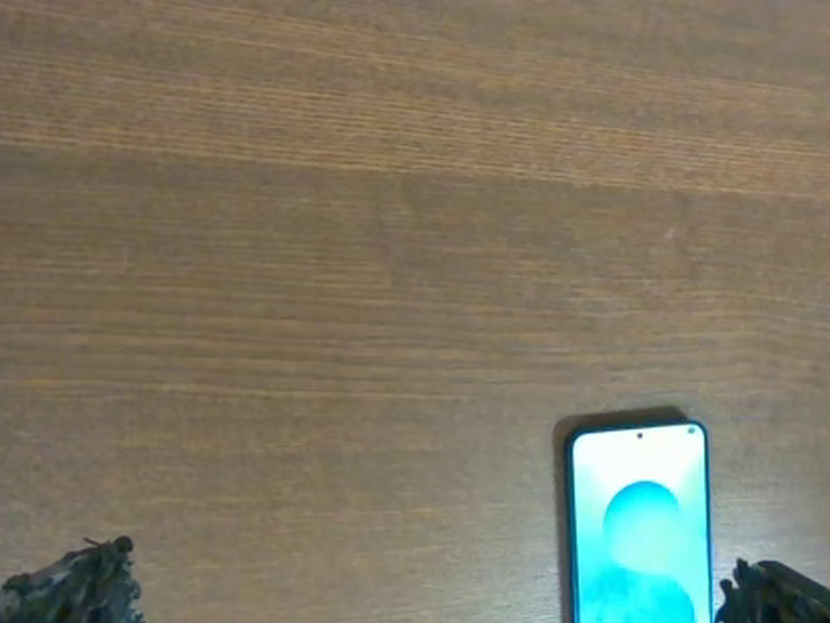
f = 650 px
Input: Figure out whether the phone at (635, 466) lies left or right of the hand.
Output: right
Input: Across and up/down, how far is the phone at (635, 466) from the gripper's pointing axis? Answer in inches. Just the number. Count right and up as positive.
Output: [3.7, -4.6]
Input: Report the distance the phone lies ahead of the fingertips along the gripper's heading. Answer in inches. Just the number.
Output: 7.7
